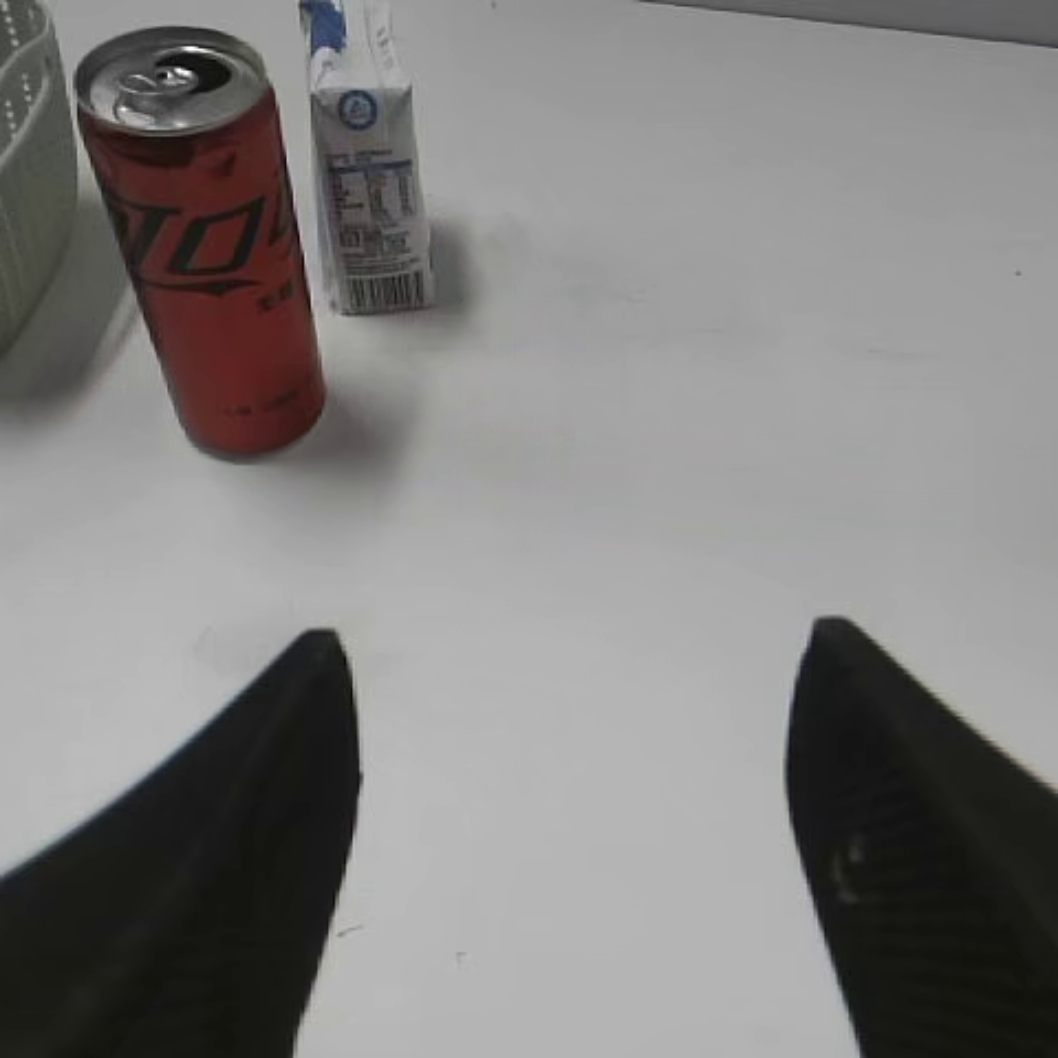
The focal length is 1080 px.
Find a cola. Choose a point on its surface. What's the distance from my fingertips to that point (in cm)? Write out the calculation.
Where the fingertips would meet: at (580, 715), depth: about 12.1 cm
Cola: at (208, 241), depth: about 32.2 cm
Ahead = object depth - fingertip depth = 32.2 - 12.1 = 20.1 cm
Right of the fingertips: about -11.2 cm
Down from the fingertips: about -9.9 cm
Distance = sqrt(ahead^2 + right^2 + down^2) = sqrt(20.1^2 + (-11.2)^2 + (-9.9)^2) = 25.0 cm
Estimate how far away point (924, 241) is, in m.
0.502
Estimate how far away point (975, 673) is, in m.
0.357
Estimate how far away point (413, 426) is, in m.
0.411
